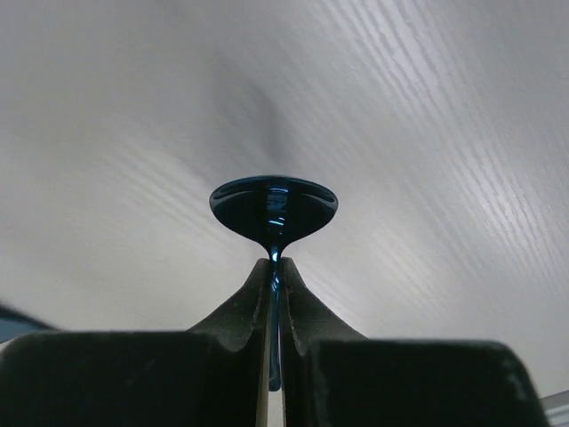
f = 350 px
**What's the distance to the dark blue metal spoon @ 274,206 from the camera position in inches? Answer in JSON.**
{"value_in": 4.8}

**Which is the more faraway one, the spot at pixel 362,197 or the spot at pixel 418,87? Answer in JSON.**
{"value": "spot at pixel 362,197"}

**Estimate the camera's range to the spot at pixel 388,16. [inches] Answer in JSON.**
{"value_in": 4.5}

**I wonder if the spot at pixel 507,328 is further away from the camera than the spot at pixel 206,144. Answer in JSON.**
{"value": true}

